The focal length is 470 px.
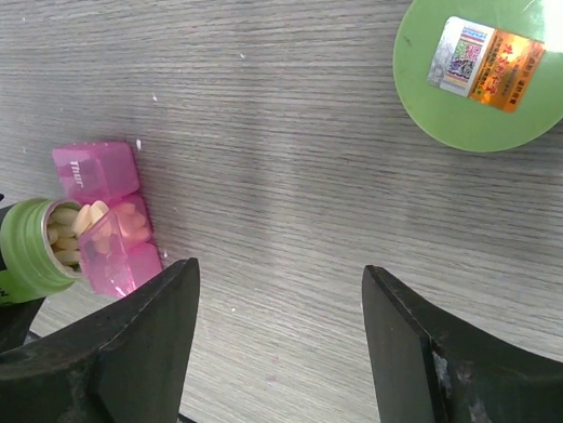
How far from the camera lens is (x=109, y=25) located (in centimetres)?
21.6

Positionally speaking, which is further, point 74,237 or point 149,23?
point 74,237

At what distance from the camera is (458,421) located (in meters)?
0.06

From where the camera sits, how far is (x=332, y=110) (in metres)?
0.17

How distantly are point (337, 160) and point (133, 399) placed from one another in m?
0.11

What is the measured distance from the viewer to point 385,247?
0.18m

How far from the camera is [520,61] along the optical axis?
0.12 meters

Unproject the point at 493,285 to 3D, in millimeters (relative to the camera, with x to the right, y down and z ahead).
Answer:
(73, 25, 160)

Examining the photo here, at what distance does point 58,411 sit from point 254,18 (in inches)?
5.91

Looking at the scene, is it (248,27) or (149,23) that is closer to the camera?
(248,27)

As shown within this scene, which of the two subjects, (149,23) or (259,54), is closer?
(259,54)

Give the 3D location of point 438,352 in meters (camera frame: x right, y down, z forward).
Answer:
(0.026, 0.024, 0.077)

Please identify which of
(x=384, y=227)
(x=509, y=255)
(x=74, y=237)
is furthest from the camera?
(x=74, y=237)

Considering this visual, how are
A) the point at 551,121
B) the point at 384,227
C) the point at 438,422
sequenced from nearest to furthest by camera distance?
the point at 438,422
the point at 551,121
the point at 384,227

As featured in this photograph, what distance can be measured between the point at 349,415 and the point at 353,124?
14.2 centimetres

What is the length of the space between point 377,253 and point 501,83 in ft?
0.27

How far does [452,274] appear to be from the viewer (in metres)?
0.17

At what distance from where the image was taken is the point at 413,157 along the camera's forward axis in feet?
0.52

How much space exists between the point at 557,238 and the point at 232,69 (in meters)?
0.13

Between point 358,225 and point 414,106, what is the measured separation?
60 millimetres

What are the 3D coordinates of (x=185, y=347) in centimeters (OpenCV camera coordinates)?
(-2.7, 3.9, 13.3)

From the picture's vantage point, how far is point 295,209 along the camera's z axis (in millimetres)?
196

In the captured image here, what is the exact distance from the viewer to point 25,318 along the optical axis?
240 mm
